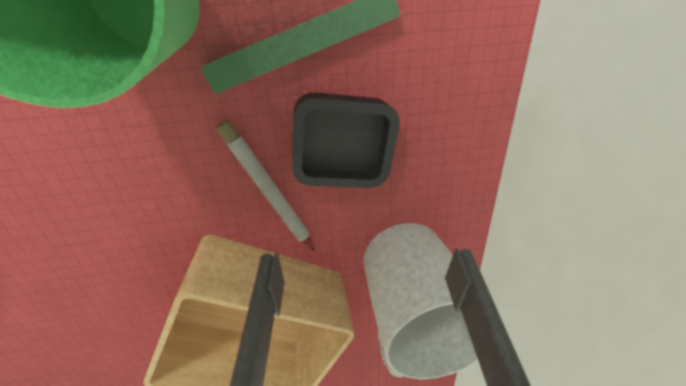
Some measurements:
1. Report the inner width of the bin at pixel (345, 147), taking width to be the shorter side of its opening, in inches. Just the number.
2.0
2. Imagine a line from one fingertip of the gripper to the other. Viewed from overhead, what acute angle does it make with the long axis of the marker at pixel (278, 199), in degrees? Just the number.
65
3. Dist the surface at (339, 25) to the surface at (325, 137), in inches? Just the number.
3.0
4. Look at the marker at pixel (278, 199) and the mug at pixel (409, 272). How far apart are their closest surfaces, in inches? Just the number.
2.0
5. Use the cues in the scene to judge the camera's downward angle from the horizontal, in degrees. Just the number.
60
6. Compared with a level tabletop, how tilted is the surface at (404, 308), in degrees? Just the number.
89
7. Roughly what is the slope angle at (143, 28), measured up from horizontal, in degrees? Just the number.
0
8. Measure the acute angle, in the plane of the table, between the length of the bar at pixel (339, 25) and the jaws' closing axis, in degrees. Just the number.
19
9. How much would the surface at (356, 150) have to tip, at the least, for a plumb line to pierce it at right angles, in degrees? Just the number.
0
